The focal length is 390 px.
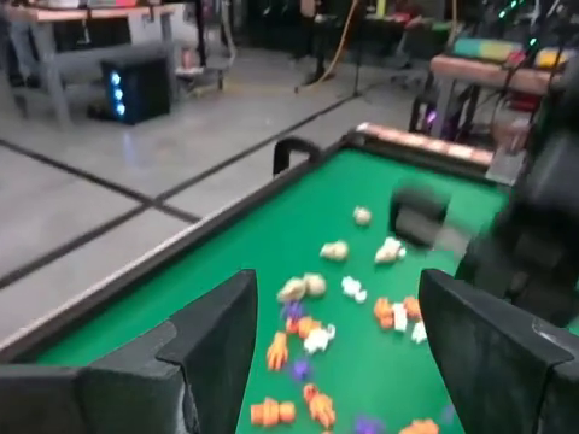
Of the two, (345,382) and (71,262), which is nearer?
(345,382)

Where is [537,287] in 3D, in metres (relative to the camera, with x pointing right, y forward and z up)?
(0.133, 0.203, -0.038)

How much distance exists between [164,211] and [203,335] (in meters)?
2.067

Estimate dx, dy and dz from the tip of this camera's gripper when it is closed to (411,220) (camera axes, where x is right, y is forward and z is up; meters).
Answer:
(0.072, 0.162, 0.018)

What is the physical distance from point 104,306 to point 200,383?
1.387 feet

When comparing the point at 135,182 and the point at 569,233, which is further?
the point at 135,182

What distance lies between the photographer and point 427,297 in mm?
99

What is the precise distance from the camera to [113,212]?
2.012 meters

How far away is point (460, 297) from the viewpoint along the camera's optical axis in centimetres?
8.4

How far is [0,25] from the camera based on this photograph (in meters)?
3.004

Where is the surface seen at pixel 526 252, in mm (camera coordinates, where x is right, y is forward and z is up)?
(126, 202, -19)

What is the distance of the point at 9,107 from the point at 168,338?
4.164 metres

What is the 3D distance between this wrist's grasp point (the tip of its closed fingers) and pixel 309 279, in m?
0.354

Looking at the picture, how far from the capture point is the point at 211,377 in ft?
0.230

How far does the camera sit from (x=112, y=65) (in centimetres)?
296.1

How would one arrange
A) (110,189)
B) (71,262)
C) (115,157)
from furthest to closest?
(115,157)
(110,189)
(71,262)

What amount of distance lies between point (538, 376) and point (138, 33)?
3844 mm

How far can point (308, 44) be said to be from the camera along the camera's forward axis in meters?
4.595

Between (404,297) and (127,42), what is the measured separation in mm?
3545

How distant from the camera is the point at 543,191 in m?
0.189

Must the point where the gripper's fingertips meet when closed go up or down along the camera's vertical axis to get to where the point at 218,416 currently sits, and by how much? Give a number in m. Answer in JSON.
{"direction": "down", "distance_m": 0.019}

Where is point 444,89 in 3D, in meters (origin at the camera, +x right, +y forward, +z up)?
(0.739, 1.828, 0.606)

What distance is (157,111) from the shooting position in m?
3.292

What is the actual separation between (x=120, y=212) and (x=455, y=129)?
1.831m

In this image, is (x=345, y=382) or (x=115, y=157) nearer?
(x=345, y=382)

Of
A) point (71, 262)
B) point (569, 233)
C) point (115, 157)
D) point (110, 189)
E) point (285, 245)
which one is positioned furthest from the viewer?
point (115, 157)

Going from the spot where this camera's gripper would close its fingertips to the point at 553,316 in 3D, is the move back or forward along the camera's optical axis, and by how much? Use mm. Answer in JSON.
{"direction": "forward", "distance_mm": 91}
